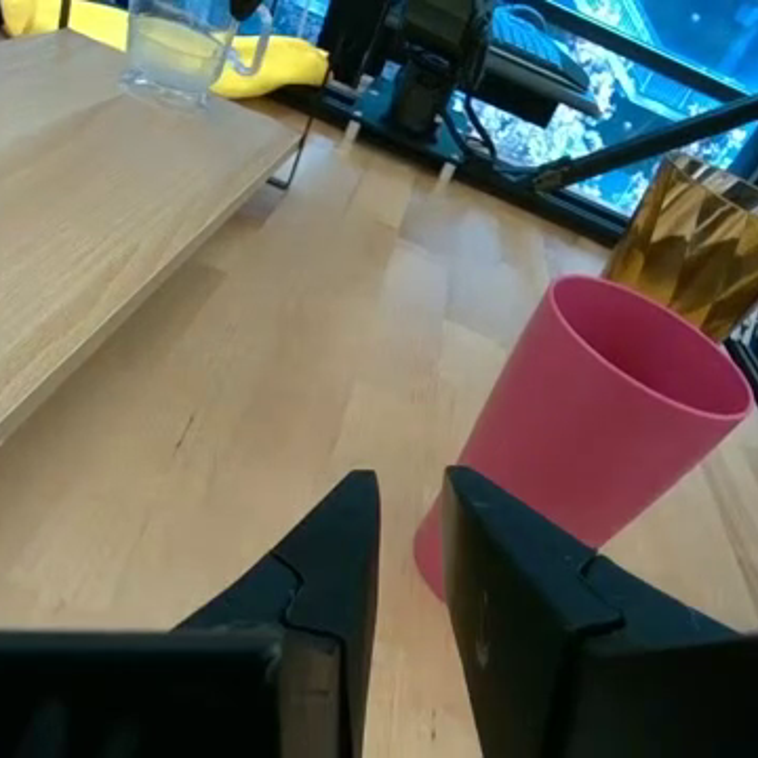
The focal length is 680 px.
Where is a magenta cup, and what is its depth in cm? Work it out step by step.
Pixel: (617, 441)
Edge pixels: (514, 352), (690, 468)
Size in pixels = sqrt((690 - 514)**2 + (468 - 352)**2) = 211 px
True size ~ 6.7 cm
Distance = focal length * true size / size in pixels = 680 * 6.7 / 211 = 21.6 cm
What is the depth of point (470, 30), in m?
0.625
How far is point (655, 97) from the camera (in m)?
0.819
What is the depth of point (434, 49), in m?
0.651
